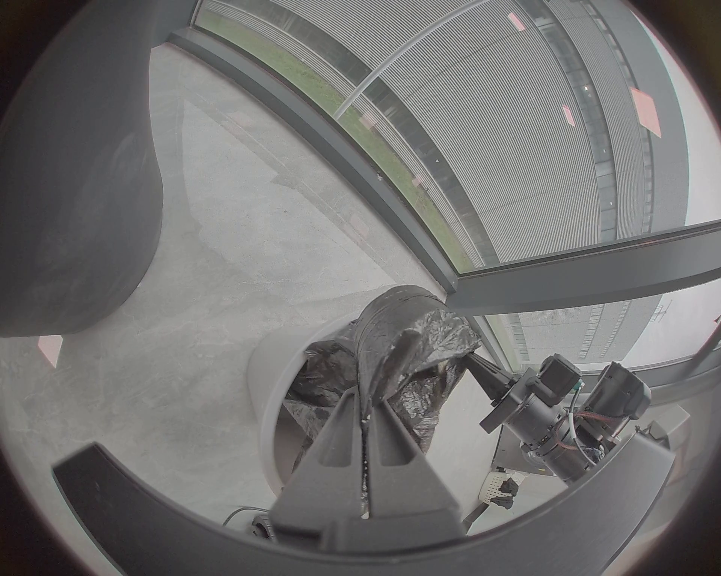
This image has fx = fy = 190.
What's the camera's distance to pixel [371, 147] in cm?
47.4 cm
Range to pixel [526, 356] in cm?
116.3 cm
Tell me how far into the scene pixel [445, 123] sits, measured from the camera. Use cm.
34.8 cm
How far off is pixel [478, 130] from whoever took this picture in cm?
32.7 cm
